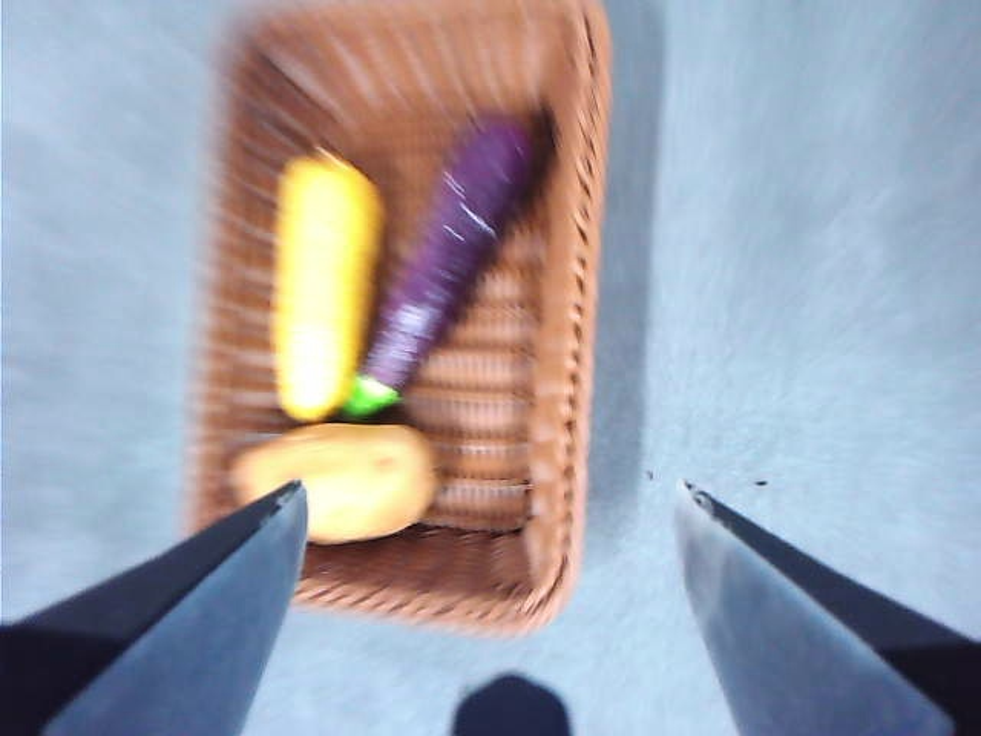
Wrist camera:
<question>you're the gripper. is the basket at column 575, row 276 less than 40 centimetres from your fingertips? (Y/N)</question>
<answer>Y</answer>
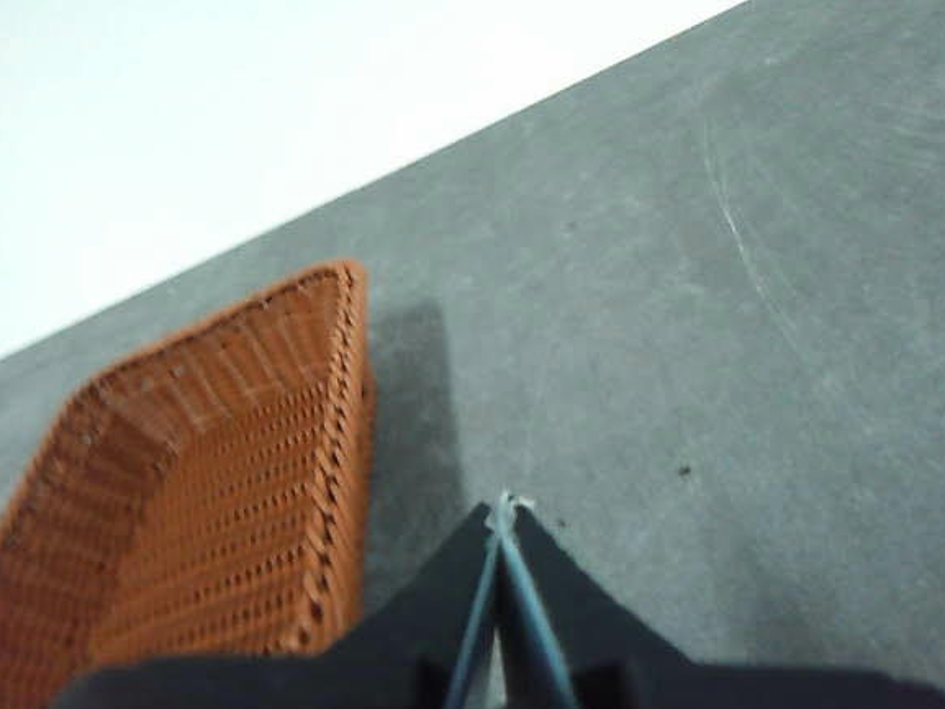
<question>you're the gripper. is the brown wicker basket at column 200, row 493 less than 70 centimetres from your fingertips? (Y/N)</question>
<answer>Y</answer>
